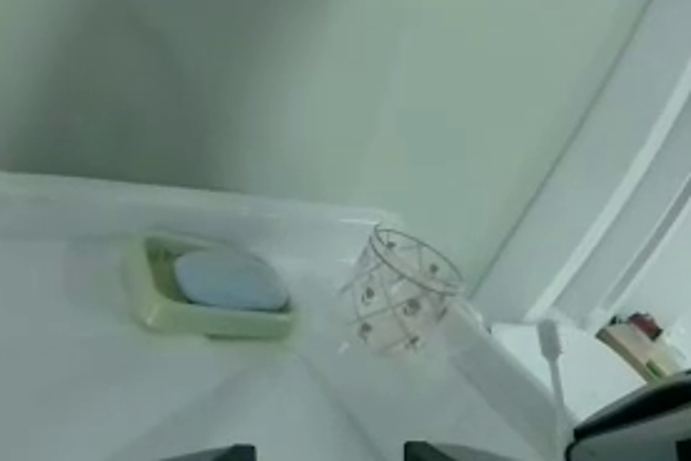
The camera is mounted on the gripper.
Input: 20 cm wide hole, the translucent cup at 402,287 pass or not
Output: Yes.
